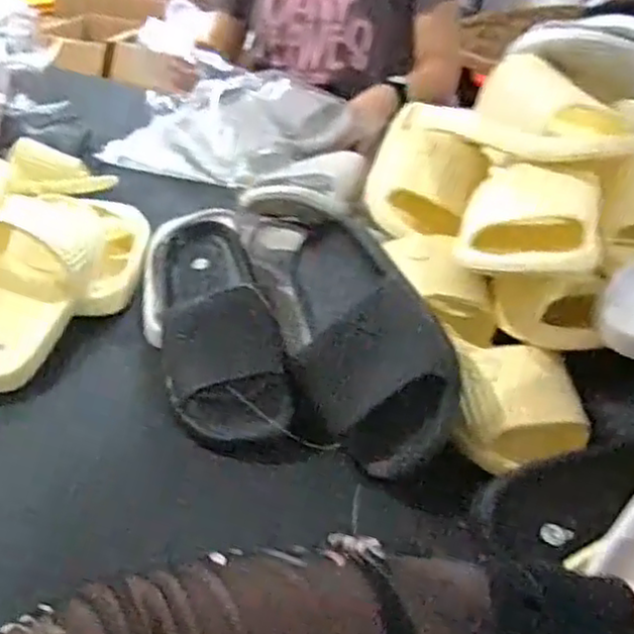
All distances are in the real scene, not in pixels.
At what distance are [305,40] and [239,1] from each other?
18.2cm

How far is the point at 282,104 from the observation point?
1087 millimetres

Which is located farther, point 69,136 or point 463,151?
point 69,136

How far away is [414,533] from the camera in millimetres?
481

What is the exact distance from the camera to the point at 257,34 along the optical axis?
144.5 centimetres

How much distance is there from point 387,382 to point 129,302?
32.7 centimetres

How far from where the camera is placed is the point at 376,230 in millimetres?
667

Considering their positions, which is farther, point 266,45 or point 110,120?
point 266,45

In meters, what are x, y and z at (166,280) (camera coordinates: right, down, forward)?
(-0.156, -0.033, 0.688)

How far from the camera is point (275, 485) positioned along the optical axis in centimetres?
53.9

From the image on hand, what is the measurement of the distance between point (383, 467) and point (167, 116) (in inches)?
33.41

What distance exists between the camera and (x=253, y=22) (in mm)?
1450

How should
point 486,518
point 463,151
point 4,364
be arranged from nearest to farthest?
point 486,518 → point 4,364 → point 463,151

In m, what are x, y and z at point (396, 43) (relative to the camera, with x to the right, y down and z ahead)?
(0.125, -0.471, 1.361)

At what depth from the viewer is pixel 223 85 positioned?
3.523 feet

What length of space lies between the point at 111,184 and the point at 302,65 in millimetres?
597

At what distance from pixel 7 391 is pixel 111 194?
15.84 inches

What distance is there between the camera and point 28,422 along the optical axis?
59.7cm

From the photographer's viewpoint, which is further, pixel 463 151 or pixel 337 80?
pixel 337 80

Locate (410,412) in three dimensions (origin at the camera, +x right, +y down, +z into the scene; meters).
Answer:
(0.065, 0.074, 0.509)

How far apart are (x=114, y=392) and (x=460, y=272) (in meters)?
0.33

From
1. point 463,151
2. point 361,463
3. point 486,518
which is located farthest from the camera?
point 463,151

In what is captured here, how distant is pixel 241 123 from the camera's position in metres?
1.05
